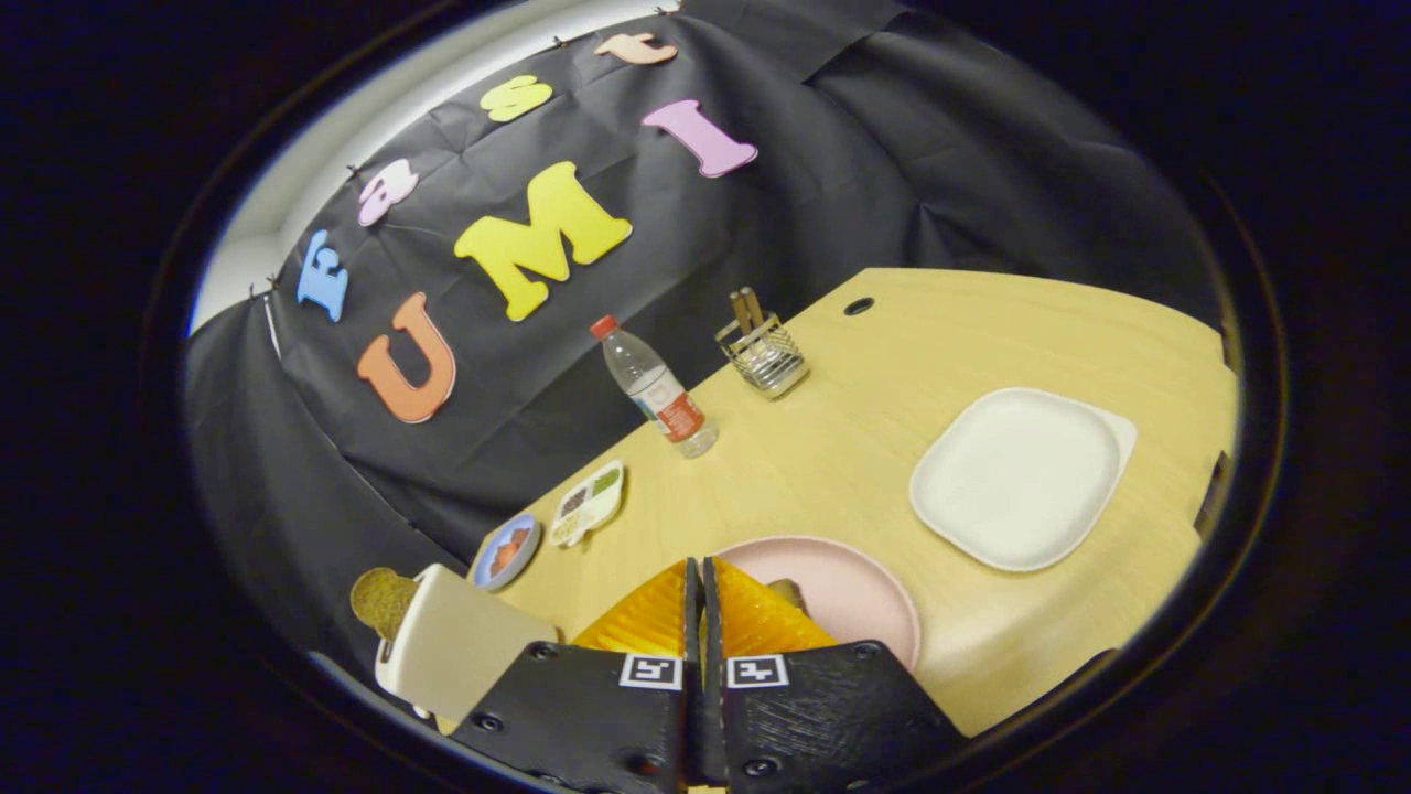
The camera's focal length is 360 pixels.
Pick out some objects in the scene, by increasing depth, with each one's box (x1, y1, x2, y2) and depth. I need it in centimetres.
pink plate: [714, 536, 920, 672], 17.7 cm
plastic water bottle: [591, 315, 718, 458], 42.9 cm
metal wire basket: [714, 312, 810, 399], 46.3 cm
white divided dish: [549, 460, 626, 547], 52.0 cm
yellow letter M: [454, 161, 632, 322], 65.4 cm

